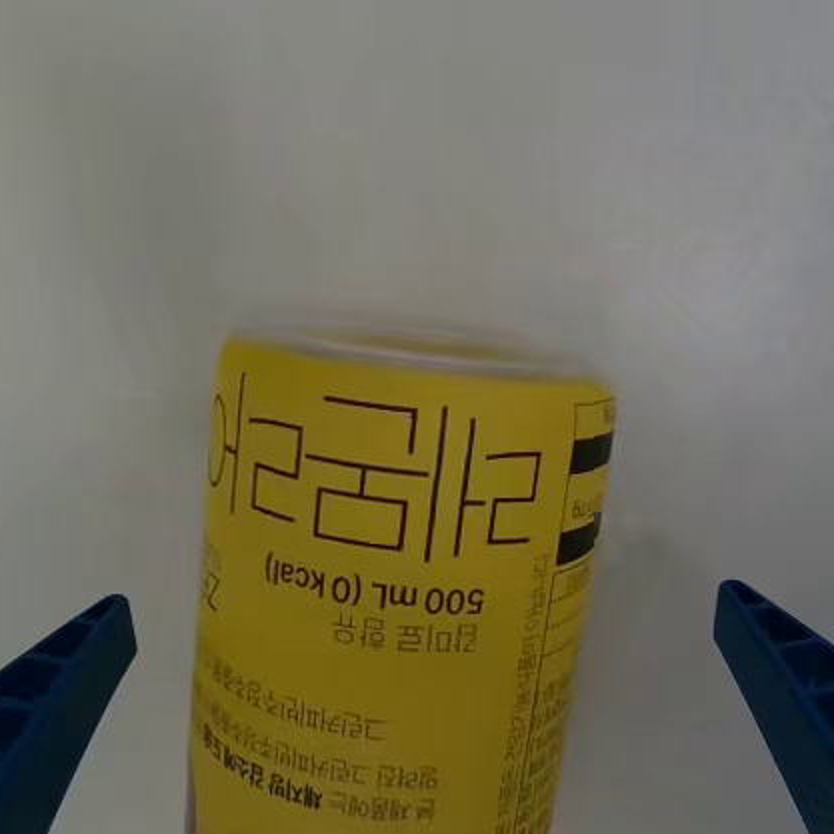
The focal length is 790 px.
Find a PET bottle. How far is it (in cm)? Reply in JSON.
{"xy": [383, 705], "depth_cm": 10.2}
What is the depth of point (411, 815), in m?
0.105
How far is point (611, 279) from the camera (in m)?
0.152
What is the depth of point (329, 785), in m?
0.104
